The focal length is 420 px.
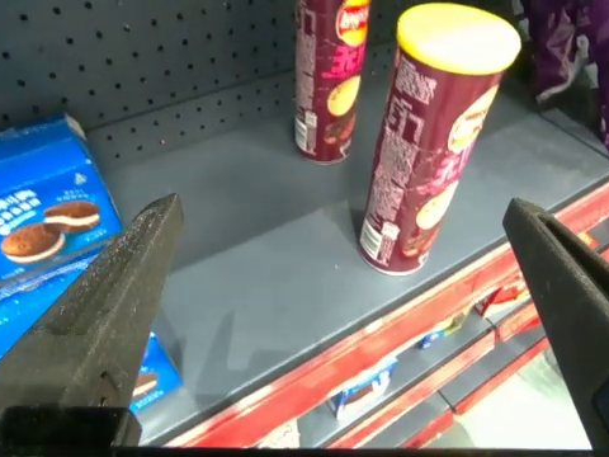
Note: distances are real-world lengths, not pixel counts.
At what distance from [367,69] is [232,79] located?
19.1cm

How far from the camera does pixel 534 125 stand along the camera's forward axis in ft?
1.737

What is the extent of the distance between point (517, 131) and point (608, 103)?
0.105 metres

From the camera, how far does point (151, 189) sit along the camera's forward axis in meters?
0.446

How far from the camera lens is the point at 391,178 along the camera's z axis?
0.982 feet

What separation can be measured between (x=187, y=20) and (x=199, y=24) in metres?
0.014

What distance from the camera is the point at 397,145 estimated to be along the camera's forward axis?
0.902 ft

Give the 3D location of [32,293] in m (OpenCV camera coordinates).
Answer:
(-0.160, 0.039, 0.242)

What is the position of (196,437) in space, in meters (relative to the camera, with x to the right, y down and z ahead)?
(-0.076, 0.147, 0.287)

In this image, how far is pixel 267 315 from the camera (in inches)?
13.64

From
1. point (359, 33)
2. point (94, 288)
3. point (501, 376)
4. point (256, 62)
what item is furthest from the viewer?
point (501, 376)

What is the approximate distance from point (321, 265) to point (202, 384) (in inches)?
5.64

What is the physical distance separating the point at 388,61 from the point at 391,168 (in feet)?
1.100

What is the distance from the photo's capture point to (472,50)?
222 mm

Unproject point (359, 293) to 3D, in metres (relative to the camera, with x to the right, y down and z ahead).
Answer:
(0.049, 0.058, 0.363)

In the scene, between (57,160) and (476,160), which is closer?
(57,160)

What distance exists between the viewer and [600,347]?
8.1 cm

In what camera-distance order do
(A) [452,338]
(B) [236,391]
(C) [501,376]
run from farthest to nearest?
(C) [501,376] → (A) [452,338] → (B) [236,391]

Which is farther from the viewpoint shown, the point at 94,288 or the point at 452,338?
the point at 452,338

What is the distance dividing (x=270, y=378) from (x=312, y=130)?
258 mm

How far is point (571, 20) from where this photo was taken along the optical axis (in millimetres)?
504

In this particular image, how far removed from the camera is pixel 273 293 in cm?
36.0

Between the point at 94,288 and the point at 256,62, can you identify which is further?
the point at 256,62
